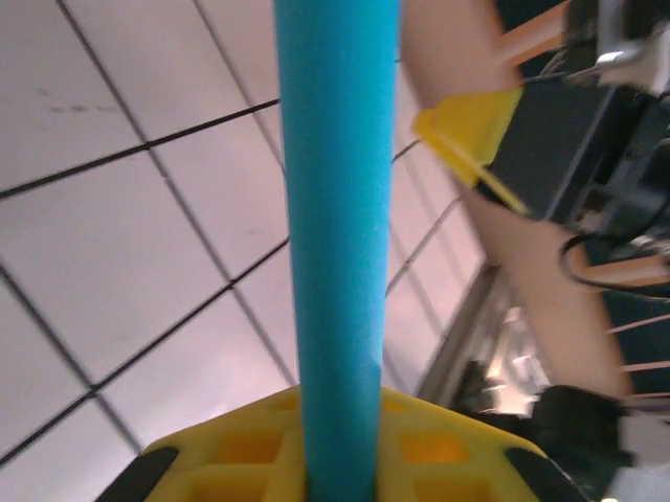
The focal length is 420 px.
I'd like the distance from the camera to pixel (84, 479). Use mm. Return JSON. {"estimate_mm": 191}
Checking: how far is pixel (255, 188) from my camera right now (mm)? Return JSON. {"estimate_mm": 308}
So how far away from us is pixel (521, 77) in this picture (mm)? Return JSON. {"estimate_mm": 529}
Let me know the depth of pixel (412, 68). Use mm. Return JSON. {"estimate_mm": 567}
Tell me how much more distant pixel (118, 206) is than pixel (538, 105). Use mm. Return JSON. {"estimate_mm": 61}
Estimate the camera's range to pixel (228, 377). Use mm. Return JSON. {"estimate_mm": 258}
